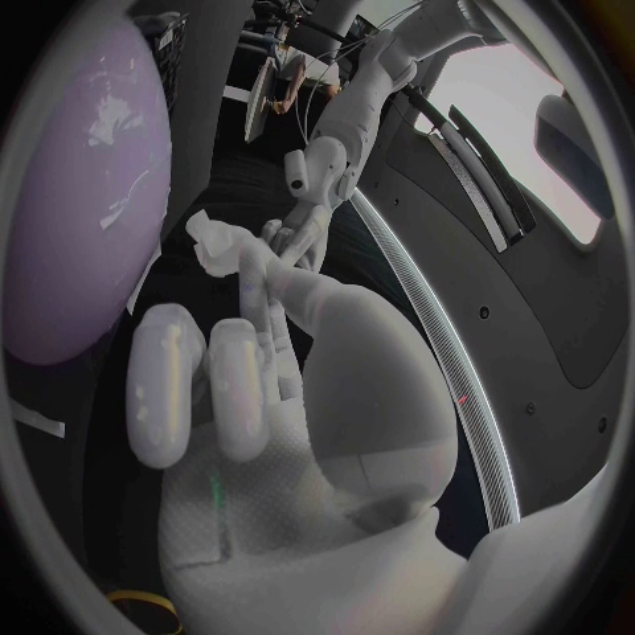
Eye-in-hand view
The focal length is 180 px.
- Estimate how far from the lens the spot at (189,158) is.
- roughly 33.6 cm
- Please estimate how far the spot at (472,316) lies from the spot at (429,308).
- roughly 40.1 cm
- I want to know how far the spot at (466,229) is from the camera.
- roughly 104.5 cm
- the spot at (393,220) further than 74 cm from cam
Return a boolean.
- true
